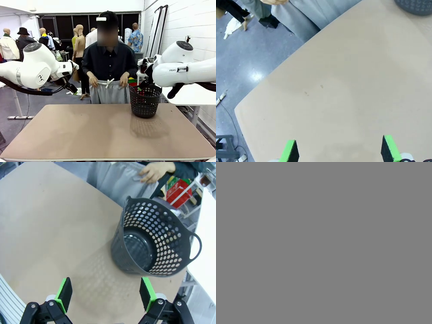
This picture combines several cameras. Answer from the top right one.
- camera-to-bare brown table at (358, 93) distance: 44.8 cm.
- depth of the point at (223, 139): 158.6 cm.
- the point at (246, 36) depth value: 209.7 cm.
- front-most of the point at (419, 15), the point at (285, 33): The point at (419, 15).
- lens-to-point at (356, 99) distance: 44.4 cm.
